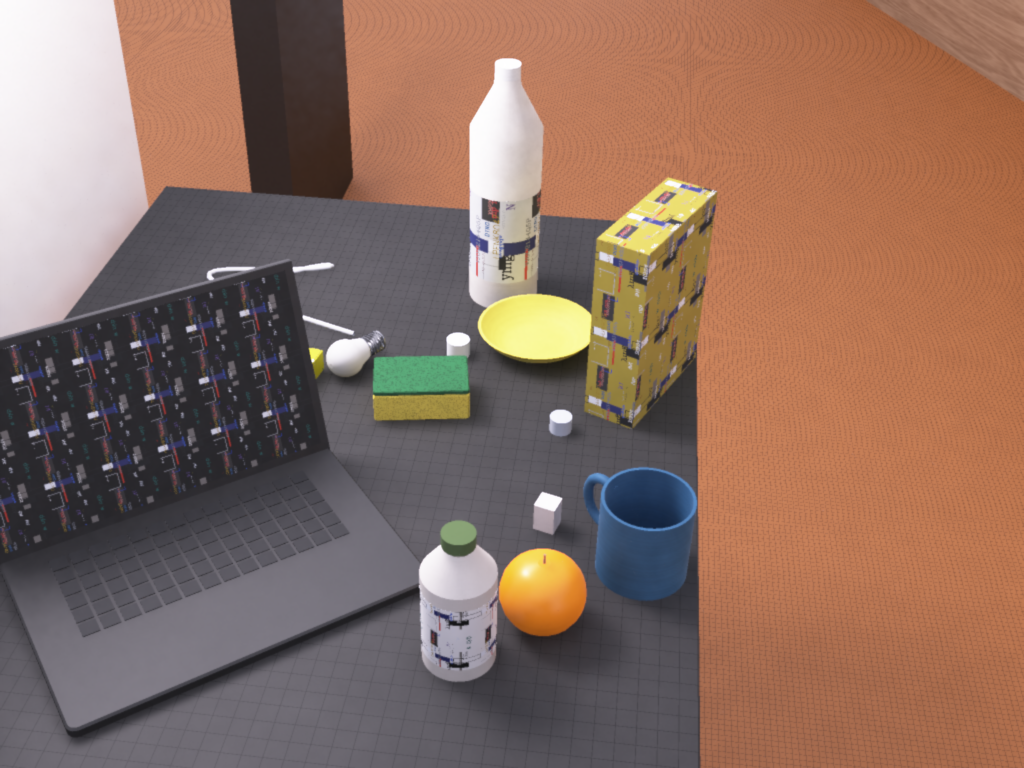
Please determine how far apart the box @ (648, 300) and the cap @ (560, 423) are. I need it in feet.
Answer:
About 0.6ft.
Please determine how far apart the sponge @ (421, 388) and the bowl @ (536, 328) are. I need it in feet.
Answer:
About 0.7ft.
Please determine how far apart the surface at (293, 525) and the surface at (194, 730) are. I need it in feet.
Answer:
About 0.8ft.
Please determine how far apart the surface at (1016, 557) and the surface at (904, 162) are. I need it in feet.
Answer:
About 6.0ft.
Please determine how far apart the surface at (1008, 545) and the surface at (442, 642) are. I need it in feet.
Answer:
About 5.9ft.
